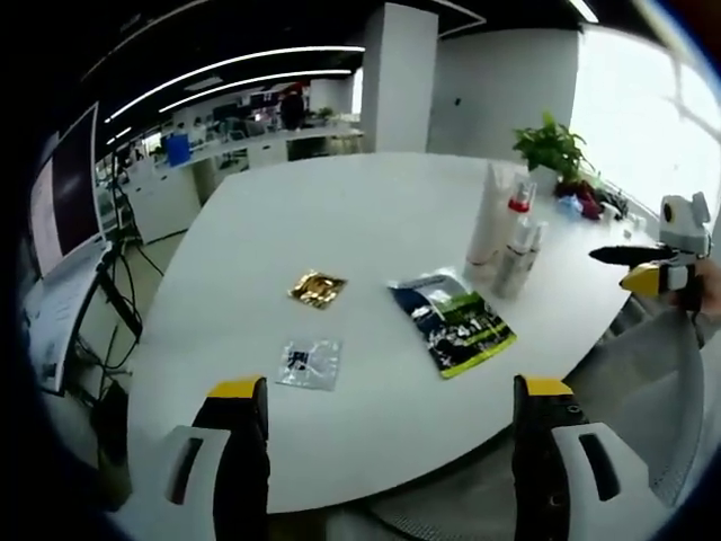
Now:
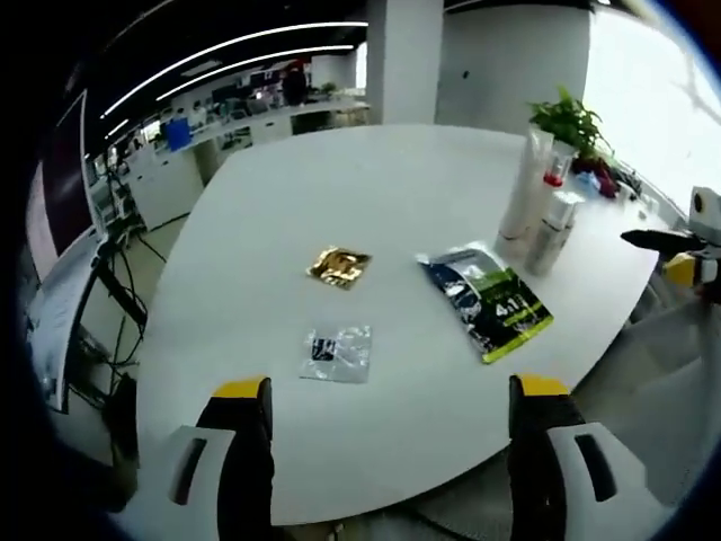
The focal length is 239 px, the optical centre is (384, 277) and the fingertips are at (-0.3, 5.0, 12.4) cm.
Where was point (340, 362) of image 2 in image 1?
[311, 371]
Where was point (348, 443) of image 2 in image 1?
[315, 442]
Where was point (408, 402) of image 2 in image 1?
[370, 409]
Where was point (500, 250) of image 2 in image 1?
[468, 275]
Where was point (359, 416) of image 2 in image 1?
[326, 418]
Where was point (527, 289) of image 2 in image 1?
[492, 310]
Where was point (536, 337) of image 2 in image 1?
[498, 355]
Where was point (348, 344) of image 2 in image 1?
[319, 355]
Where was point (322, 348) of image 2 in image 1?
[297, 359]
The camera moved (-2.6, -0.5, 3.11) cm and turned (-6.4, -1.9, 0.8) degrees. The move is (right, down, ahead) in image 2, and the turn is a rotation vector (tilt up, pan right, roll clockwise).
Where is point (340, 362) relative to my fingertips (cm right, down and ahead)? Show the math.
Match in image 1: (311, 371)
Lens distortion: too large to triangulate
Depth ≈ 21.0 cm
Right of the camera ≈ -4.1 cm
Down from the camera ≈ 7.8 cm
From the fingertips = (right, down, depth) - fingertips = (-4.1, 7.8, 21.0) - (-0.3, 5.0, 12.4) = (-3.8, 2.8, 8.6) cm
Between the fingers? no
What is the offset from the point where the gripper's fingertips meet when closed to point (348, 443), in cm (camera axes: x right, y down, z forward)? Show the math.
Match in image 1: (315, 442)
Lens distortion: too large to triangulate
Depth ≈ 15.8 cm
Right of the camera ≈ -2.9 cm
Down from the camera ≈ 13.4 cm
From the fingertips = (right, down, depth) - fingertips = (-2.9, 13.4, 15.8) - (-0.3, 5.0, 12.4) = (-2.6, 8.4, 3.4) cm
Between the fingers? no
